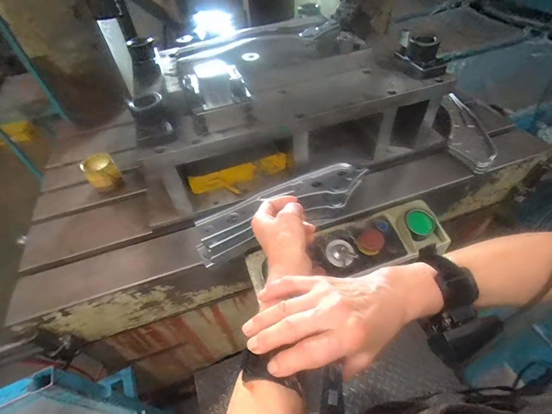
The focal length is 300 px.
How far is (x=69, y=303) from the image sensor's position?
655 mm

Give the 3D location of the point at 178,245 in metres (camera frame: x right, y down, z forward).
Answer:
(-0.233, 0.093, 0.717)

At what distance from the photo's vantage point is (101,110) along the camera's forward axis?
46.35 inches

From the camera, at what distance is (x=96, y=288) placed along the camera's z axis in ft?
2.17

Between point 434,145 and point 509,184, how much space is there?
296 millimetres

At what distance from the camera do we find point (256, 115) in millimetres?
652

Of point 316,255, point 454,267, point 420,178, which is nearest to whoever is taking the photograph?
point 454,267

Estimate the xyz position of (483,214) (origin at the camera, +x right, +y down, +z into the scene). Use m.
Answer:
(0.837, 0.028, 1.207)

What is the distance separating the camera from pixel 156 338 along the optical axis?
3.078 feet

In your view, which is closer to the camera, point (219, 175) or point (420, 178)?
point (219, 175)

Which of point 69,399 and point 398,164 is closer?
point 69,399

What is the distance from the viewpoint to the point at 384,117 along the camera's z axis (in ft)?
2.48

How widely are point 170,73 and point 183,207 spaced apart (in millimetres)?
346

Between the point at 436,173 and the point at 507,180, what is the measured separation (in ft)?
0.80

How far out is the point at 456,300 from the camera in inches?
11.56

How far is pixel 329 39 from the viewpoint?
764 mm

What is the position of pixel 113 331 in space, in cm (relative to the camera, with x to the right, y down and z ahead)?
(-43.1, 33.2, 79.5)

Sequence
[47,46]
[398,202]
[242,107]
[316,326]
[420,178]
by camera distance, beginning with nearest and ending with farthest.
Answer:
[316,326] → [242,107] → [398,202] → [420,178] → [47,46]

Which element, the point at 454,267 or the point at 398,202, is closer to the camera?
the point at 454,267

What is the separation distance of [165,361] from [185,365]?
0.292 ft

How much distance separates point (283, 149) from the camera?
0.81m

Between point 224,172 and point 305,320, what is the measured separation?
57.9 centimetres

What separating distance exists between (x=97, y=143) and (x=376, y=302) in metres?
1.16
